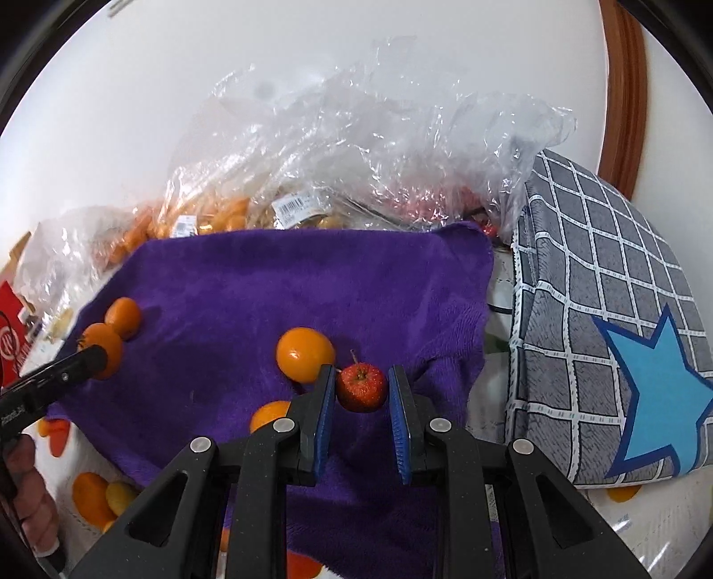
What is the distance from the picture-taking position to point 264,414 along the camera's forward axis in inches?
4.47

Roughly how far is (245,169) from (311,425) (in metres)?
0.323

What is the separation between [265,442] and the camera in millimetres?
66

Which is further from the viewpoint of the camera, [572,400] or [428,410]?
[572,400]

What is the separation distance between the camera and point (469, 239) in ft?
0.658

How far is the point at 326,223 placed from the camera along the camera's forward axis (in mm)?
255

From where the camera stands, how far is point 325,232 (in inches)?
8.50

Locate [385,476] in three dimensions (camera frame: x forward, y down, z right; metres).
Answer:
(0.109, 0.080, 0.011)

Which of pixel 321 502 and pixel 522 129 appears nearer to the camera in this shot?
pixel 321 502

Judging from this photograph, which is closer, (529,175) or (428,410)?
(428,410)

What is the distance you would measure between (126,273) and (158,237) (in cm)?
10.6

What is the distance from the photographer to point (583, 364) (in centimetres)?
12.7

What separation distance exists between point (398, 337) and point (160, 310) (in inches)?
8.68

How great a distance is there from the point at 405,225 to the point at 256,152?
0.211 m

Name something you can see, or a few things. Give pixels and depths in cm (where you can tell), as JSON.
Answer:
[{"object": "blue star", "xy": [660, 392]}, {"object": "grey checked cushion", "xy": [602, 276]}, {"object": "small red apple", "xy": [361, 388], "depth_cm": 10.4}]

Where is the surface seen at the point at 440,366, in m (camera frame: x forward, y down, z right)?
(0.126, 0.030, 0.038)

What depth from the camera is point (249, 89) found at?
255 millimetres

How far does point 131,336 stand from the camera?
0.600 feet
